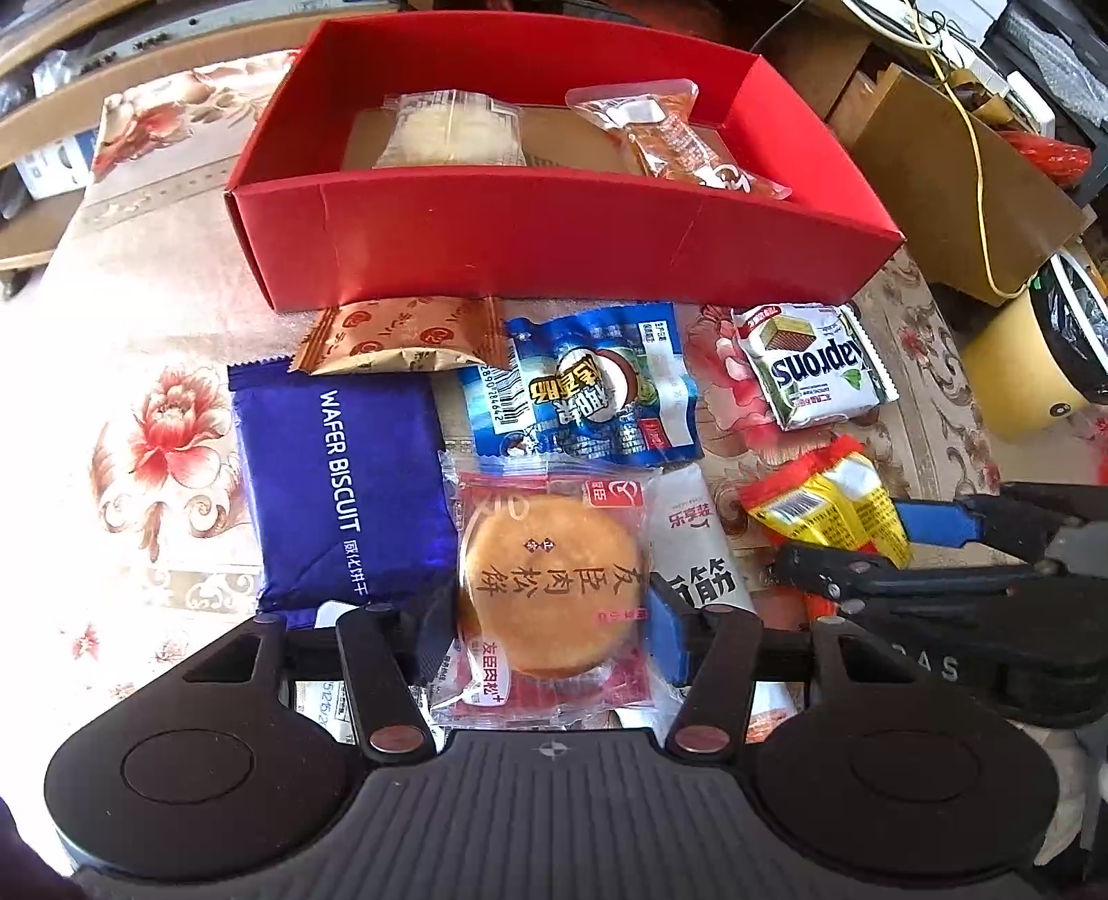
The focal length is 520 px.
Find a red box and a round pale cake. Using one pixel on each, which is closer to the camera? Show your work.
Red box: pixel (325, 235), depth ≈ 15.7 cm
Round pale cake: pixel (552, 573), depth ≈ 13.4 cm
Depths: 13.4 < 15.7
Closer: round pale cake
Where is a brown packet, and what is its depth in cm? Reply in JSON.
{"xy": [398, 332], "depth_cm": 17.8}
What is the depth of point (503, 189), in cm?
15.3
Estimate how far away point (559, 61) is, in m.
0.248
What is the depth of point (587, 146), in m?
0.264
